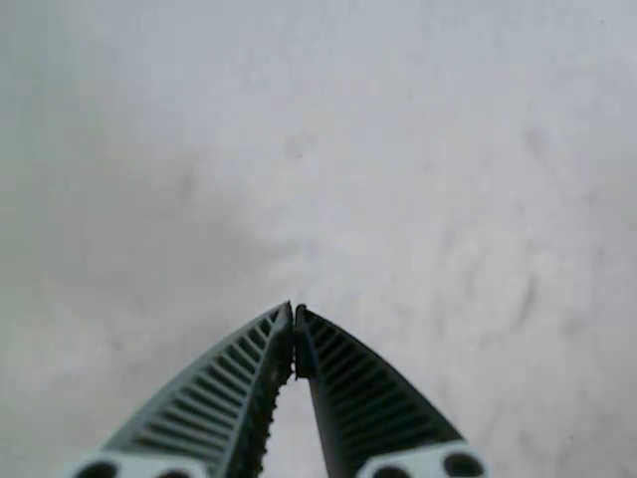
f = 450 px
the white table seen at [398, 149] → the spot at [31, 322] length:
13 cm.
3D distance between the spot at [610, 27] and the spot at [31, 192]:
20 cm.
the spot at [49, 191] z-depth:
15 cm.
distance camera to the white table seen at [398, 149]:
15 cm.
